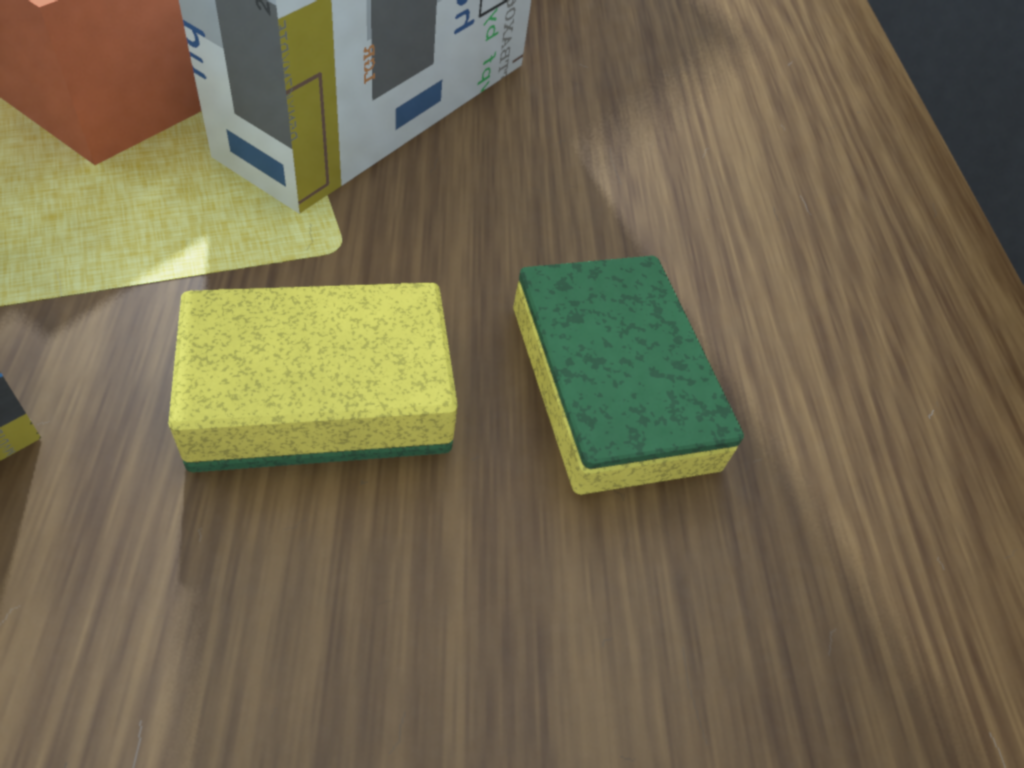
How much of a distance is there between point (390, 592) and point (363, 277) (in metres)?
0.144

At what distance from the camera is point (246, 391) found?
27.1 cm

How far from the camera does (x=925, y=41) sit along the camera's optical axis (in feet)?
1.626

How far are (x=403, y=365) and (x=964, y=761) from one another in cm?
22.4

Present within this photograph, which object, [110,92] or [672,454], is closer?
[672,454]

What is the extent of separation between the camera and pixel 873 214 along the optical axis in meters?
0.421

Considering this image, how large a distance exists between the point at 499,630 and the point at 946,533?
6.98 inches

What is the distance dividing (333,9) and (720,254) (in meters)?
0.203

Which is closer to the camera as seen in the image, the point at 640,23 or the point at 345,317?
the point at 345,317

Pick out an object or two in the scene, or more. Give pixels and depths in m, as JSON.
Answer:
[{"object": "sponge", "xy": [622, 374], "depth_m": 0.302}]

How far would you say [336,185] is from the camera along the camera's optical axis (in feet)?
1.237

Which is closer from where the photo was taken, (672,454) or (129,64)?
(672,454)

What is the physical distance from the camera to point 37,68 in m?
0.344

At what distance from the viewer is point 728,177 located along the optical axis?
0.424 meters

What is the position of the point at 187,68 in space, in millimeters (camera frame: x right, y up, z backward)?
(-153, 149, -381)

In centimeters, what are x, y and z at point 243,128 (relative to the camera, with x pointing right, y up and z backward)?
(-11.7, 11.1, -35.0)

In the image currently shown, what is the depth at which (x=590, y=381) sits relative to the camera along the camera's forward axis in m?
0.298

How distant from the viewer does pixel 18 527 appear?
26.4 cm
